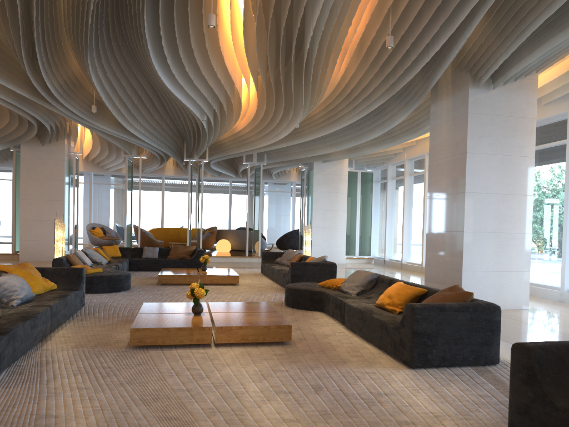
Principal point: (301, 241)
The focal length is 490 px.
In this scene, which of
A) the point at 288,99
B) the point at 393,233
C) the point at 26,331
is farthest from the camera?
the point at 393,233

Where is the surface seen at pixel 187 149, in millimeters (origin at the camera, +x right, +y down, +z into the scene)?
(-4220, -3428, 18238)

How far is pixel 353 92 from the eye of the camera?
9422 mm

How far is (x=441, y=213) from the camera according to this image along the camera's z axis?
8.50 m

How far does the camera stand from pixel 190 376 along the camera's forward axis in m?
4.00

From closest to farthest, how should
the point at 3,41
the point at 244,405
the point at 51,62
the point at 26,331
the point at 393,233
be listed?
1. the point at 244,405
2. the point at 26,331
3. the point at 3,41
4. the point at 51,62
5. the point at 393,233

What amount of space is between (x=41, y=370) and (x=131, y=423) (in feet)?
4.94

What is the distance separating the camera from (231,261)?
16848 mm

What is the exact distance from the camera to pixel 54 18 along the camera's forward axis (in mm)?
6569

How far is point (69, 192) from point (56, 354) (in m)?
12.8

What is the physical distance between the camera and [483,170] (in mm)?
7853

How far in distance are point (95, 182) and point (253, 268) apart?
478 inches

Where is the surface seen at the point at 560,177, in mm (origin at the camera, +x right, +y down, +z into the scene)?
(4956, -1228, 9416)

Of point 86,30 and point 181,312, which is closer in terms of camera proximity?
point 181,312

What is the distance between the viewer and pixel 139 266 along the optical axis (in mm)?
12537

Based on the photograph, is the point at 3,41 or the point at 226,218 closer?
the point at 3,41

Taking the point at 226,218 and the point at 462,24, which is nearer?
the point at 462,24

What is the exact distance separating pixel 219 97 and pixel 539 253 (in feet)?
23.4

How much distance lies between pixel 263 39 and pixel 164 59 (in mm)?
1894

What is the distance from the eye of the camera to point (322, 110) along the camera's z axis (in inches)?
446

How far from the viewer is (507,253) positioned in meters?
8.01

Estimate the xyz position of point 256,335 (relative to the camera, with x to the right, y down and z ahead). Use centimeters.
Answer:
(-46, 96, 506)

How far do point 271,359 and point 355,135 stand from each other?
372 inches
